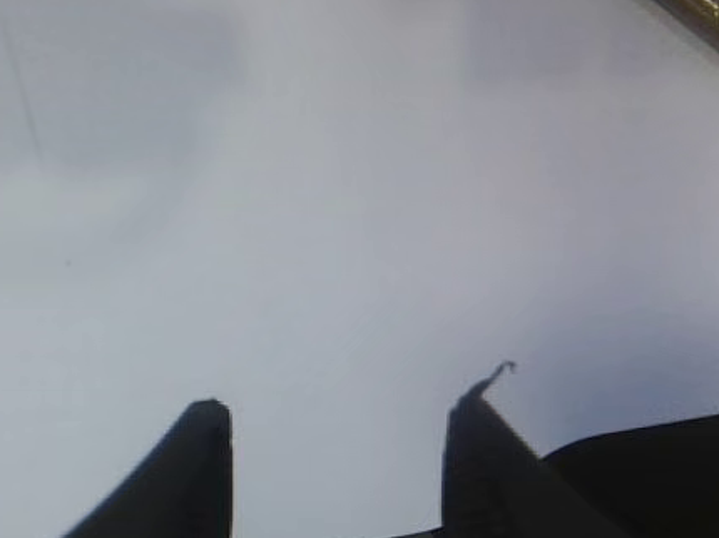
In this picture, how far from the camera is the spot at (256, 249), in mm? 255 mm
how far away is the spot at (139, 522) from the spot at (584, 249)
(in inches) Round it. 8 in
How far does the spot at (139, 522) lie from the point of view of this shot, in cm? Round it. 8 cm
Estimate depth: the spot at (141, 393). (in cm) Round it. 26 cm
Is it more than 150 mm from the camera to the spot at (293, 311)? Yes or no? Yes
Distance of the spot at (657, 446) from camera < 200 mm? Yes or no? No
